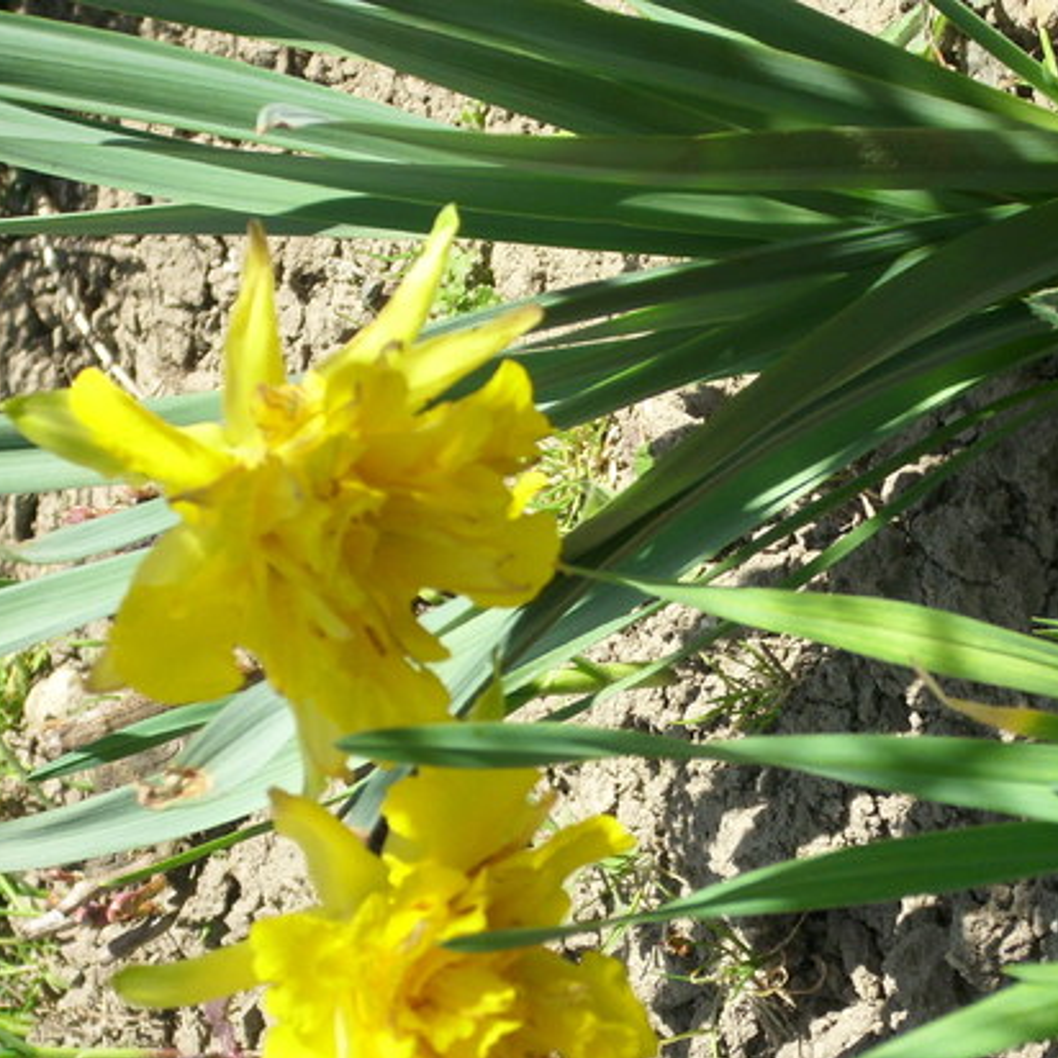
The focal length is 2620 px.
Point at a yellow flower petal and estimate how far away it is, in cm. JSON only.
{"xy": [116, 435], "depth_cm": 42.8}
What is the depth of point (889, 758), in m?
0.433
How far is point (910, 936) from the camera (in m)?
0.668
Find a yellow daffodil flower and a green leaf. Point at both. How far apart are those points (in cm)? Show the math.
Yellow daffodil flower: pixel (322, 509), depth ≈ 42.6 cm
Green leaf: pixel (1000, 779), depth ≈ 43.2 cm
Offset in the image plane ≈ 11.9 cm
Depth offset = 43.2 - 42.6 = 0.6 cm
Total distance = sqrt(offset in the image plane^2 + depth offset^2) = sqrt(11.9^2 + 0.6^2) = 11.9 cm
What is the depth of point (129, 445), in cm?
42.9
